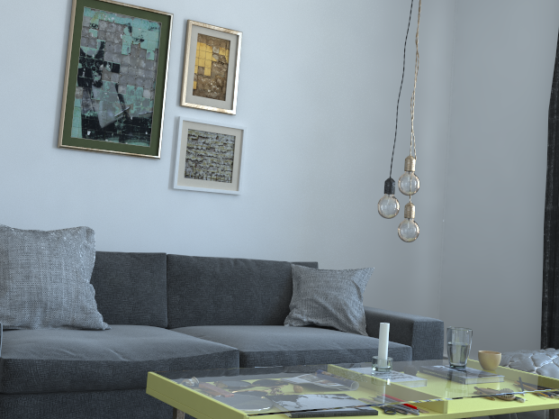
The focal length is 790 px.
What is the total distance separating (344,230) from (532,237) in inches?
46.7

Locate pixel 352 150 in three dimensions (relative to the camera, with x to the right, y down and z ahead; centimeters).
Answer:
(48, -38, 514)

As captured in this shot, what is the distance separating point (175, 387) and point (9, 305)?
126cm

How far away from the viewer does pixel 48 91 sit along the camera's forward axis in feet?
13.4

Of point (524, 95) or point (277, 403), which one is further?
point (277, 403)

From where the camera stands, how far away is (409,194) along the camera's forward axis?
2601 mm

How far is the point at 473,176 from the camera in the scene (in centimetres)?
536

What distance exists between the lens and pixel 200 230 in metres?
4.56

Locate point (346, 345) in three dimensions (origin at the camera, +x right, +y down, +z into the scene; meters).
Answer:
(0.31, 0.63, 3.70)

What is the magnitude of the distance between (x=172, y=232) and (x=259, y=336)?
3.56 feet

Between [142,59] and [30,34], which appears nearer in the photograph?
[30,34]

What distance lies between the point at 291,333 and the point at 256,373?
6268 millimetres

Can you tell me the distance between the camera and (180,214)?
4.50 metres

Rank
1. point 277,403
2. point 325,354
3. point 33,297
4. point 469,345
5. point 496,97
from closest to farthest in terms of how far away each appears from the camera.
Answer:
1. point 469,345
2. point 33,297
3. point 325,354
4. point 496,97
5. point 277,403

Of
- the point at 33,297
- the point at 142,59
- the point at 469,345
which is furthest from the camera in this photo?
the point at 142,59

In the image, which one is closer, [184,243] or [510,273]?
[184,243]

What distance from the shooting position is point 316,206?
4.99 meters

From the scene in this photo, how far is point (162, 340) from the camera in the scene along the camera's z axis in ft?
11.0

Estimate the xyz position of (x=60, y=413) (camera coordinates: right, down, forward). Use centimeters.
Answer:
(-79, 74, 299)

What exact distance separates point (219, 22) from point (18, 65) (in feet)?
3.86

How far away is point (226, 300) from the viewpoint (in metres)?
4.15

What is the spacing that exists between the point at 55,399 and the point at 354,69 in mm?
2983

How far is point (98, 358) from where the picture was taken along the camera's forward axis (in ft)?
10.1
